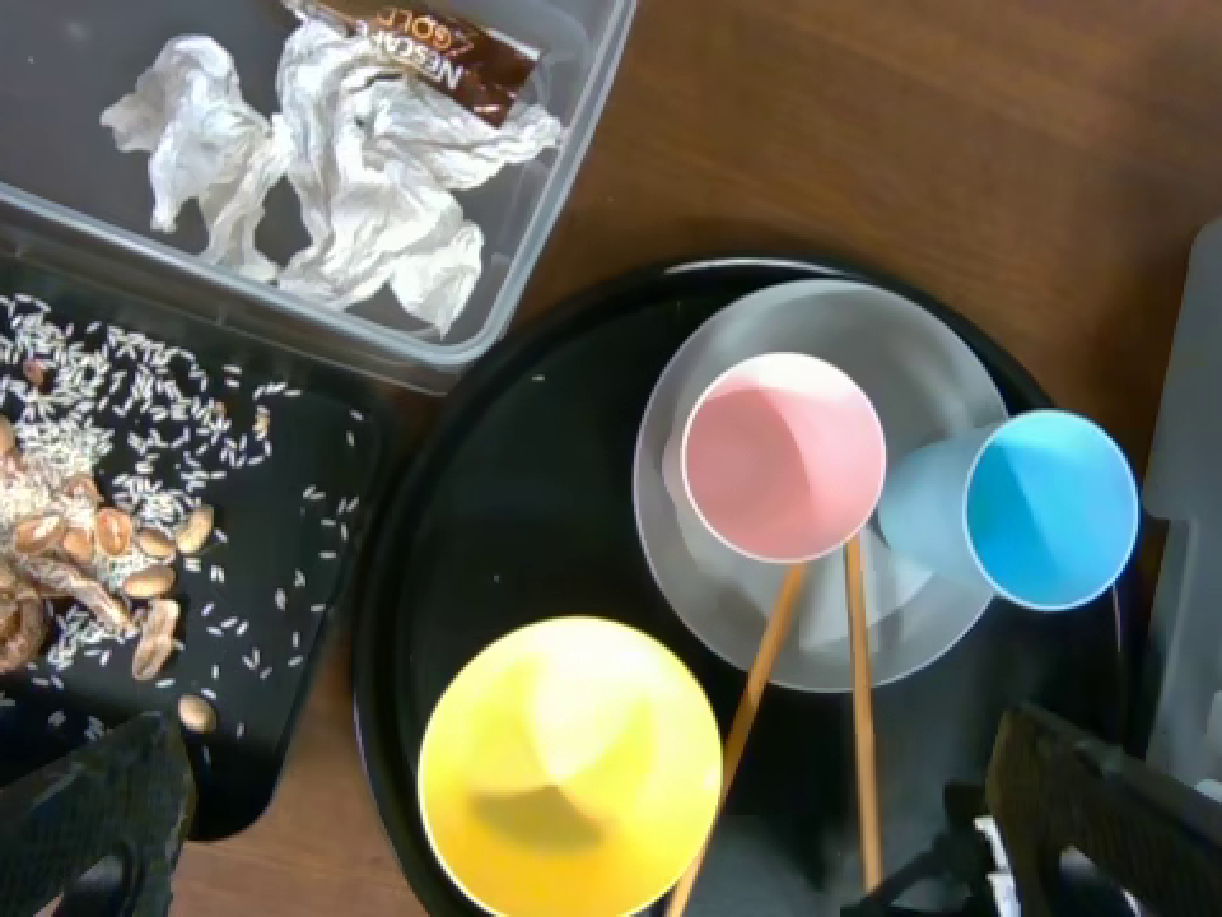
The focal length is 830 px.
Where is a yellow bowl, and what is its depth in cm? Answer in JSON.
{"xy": [563, 762], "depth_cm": 36.2}
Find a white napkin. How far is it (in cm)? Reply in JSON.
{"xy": [355, 177], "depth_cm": 34.1}
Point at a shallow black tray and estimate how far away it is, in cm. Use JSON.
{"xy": [291, 689], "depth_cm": 35.0}
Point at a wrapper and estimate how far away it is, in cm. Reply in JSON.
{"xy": [428, 52], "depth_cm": 34.6}
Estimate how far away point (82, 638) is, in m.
0.34
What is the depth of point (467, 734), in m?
0.36
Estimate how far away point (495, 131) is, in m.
0.36
